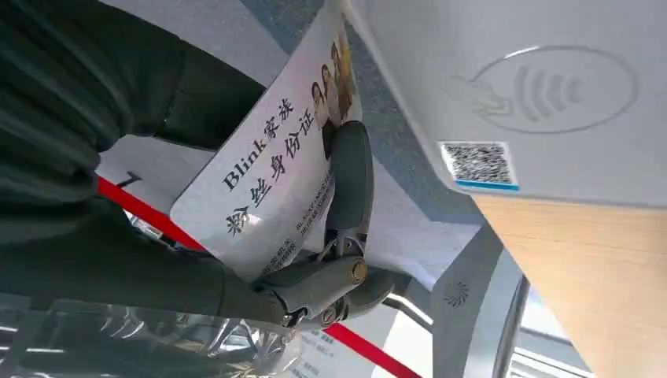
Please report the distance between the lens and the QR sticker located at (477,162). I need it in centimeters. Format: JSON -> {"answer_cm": 11.3}
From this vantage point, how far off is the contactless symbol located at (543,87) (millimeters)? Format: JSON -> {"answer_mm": 80}
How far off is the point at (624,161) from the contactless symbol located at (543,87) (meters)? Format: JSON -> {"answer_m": 0.031}
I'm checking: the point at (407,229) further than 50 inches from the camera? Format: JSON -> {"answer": true}
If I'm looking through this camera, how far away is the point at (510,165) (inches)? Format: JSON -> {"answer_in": 4.2}
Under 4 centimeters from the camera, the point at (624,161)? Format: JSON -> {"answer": false}
